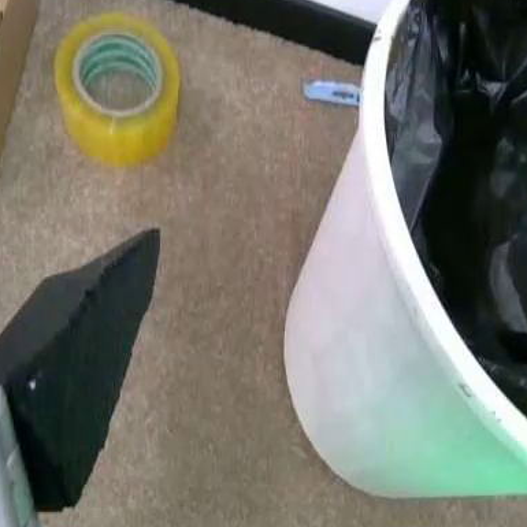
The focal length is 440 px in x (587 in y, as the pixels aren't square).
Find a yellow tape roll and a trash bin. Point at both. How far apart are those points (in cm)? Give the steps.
Yellow tape roll: pixel (111, 41), depth ~ 47.5 cm
Trash bin: pixel (397, 404), depth ~ 25.8 cm
Difference in the image plane ~ 34.9 cm
Depth difference = 47.5 - 25.8 = 21.7 cm
Straight-line distance = sqrt(difference in the image plane**2 + depth difference**2) = sqrt(34.9**2 + 21.7**2) = 41.1 cm
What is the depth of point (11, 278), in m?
0.399
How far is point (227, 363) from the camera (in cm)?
42.8
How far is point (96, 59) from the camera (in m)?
0.471
